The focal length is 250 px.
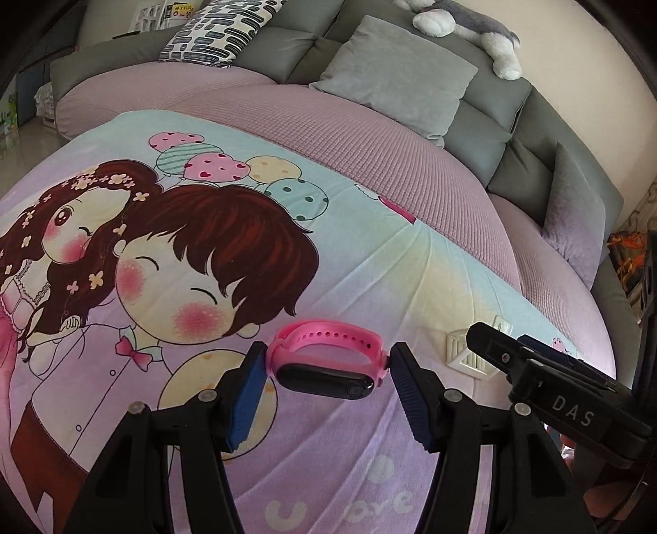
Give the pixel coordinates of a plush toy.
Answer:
[472, 29]

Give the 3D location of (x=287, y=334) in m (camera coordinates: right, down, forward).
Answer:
(-0.019, 0.025, 0.118)

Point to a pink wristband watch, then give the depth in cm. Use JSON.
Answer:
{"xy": [328, 362], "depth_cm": 10.2}

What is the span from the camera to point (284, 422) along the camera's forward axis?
11.7 cm

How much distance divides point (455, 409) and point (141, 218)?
21.2 cm

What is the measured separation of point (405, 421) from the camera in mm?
137

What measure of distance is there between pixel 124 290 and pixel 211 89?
0.54 m

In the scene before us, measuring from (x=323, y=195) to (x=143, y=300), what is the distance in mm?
181

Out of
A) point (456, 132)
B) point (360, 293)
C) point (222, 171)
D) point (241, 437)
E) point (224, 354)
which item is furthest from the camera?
point (456, 132)

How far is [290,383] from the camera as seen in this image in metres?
0.10

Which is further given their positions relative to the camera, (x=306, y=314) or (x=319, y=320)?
(x=306, y=314)

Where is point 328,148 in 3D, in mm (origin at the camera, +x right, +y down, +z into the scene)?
(1, -193, 326)

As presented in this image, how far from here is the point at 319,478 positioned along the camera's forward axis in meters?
0.10

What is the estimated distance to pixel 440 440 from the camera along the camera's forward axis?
2.30 inches

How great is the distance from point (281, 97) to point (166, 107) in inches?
9.46

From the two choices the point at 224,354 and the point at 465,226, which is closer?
the point at 224,354

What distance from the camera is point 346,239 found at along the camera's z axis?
209 millimetres

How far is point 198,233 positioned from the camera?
157mm

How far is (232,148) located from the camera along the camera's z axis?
0.775 feet
